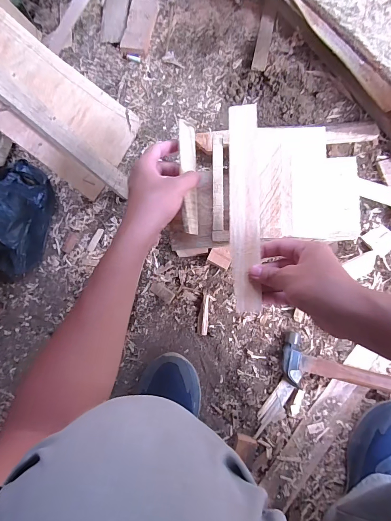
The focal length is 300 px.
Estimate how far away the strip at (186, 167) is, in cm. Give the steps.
Endpoints: (186, 122), (190, 235)
Real size: about 15.1 cm
Size in the image = sqrt((190 - 186)^2 + (235 - 122)^2) = 113 px
Depth = focal length * real size / size in the image = 300 * 15.1 / 113 = 40.1 cm
